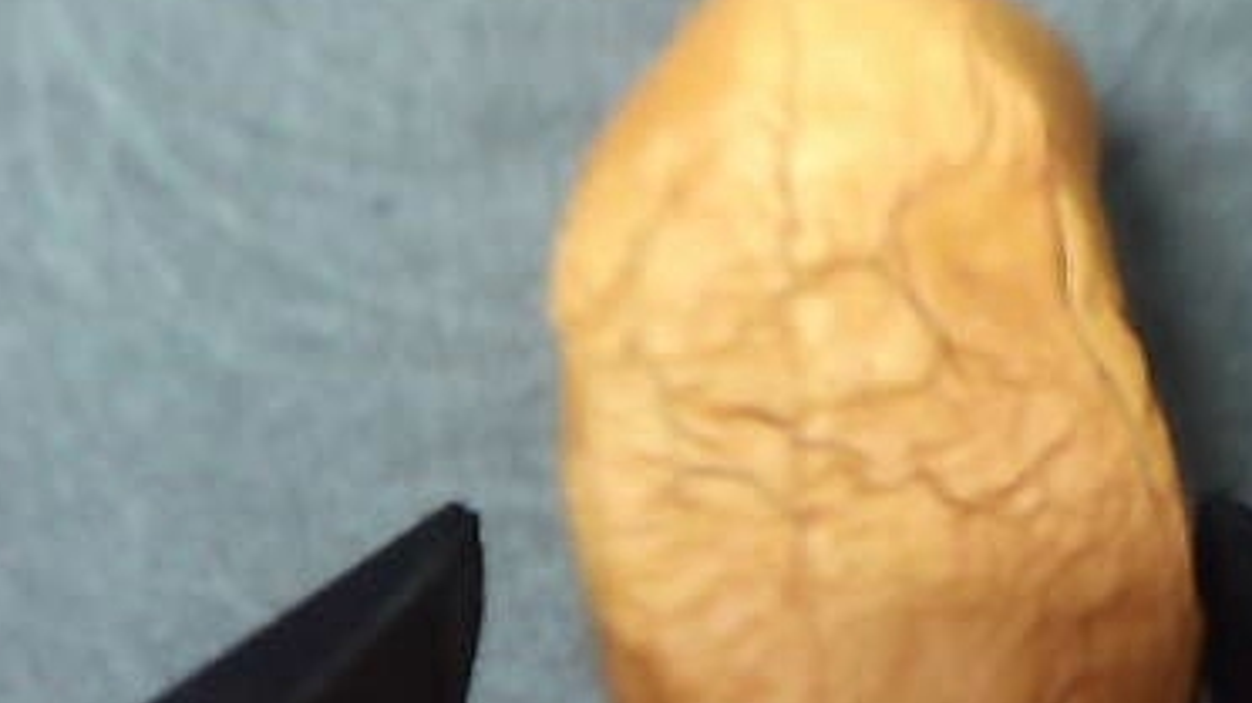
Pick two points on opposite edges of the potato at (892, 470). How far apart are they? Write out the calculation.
Physical size ≈ 4.5 cm
Edges: (569, 537), (1163, 414)
Size in the image = √((1163 − 569)² + (537 − 414)²) = 607 px
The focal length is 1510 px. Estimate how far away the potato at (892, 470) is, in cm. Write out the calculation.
Distance = focal length × physical size / size in the image = 1510 × 4.5 / 607 = 11.2 cm
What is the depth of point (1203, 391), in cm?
15.6
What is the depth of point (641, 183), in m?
0.12
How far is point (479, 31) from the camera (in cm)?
16.6
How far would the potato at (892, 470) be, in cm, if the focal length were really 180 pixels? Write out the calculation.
Distance = focal length × physical size / size in the image = 180 × 4.5 / 607 = 1.3 cm
